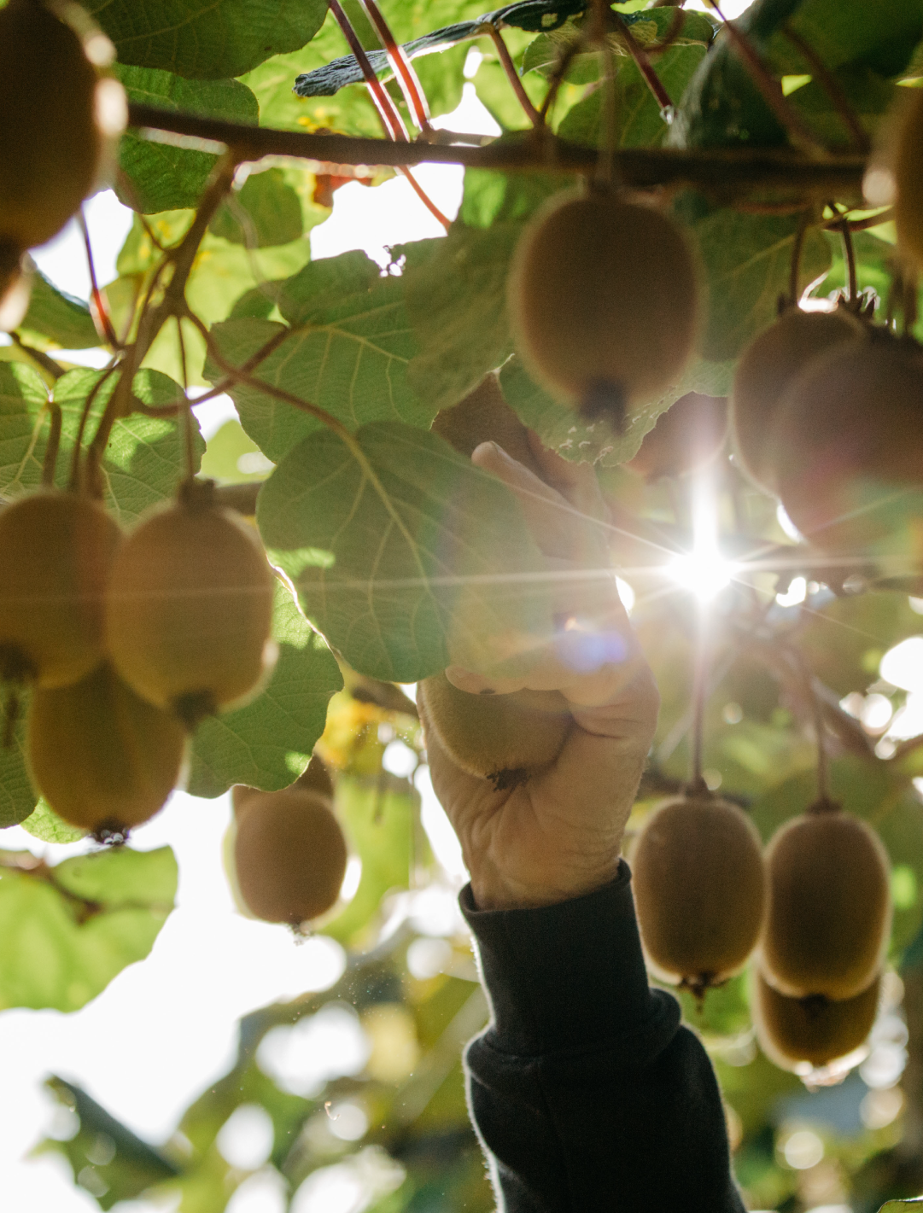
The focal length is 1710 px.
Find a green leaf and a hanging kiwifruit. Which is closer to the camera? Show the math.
Green leaf: pixel (403, 551), depth ≈ 54.4 cm
Hanging kiwifruit: pixel (602, 301), depth ≈ 43.6 cm
Compare the depths: 43.6 < 54.4
Closer: hanging kiwifruit
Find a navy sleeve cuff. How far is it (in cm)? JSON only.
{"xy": [571, 976], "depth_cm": 81.6}
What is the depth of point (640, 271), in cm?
43.7
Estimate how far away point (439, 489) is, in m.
0.538
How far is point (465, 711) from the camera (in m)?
0.702
